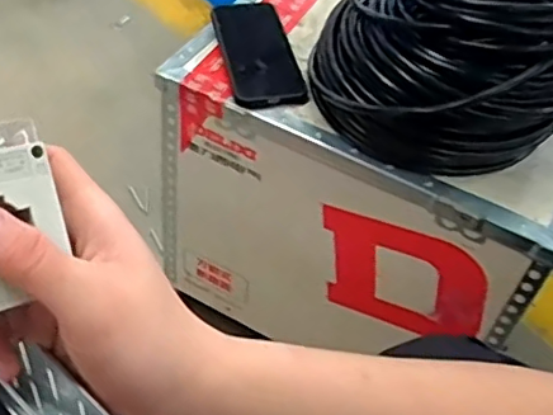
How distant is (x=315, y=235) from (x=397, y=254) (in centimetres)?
9.9

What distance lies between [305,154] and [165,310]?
43.8 centimetres

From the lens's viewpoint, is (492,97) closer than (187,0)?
Yes

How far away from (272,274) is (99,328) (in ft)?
2.00

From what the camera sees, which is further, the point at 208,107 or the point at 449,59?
the point at 208,107

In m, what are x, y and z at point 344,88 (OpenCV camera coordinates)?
(0.065, -0.116, 0.685)

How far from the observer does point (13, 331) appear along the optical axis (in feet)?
1.09

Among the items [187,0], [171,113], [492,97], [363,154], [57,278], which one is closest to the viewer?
[57,278]

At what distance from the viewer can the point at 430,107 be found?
0.63 m

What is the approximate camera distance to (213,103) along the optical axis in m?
0.75

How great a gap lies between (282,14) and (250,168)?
0.687 feet

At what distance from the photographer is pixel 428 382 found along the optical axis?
363 millimetres

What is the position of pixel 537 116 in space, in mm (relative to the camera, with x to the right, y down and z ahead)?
(235, -83, 652)

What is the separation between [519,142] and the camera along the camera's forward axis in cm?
68.3

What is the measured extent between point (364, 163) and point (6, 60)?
1.03 meters

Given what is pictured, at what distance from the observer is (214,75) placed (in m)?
0.77

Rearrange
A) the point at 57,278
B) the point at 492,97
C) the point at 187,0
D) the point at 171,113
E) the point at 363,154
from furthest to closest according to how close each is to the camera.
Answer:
the point at 187,0, the point at 171,113, the point at 363,154, the point at 492,97, the point at 57,278

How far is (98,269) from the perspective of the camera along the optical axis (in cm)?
30.2

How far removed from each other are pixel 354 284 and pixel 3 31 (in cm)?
108.6

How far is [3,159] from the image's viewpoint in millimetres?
299

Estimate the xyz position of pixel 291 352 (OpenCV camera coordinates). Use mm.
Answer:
(7, 71, 351)

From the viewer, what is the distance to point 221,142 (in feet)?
2.55

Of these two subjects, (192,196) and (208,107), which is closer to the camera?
(208,107)
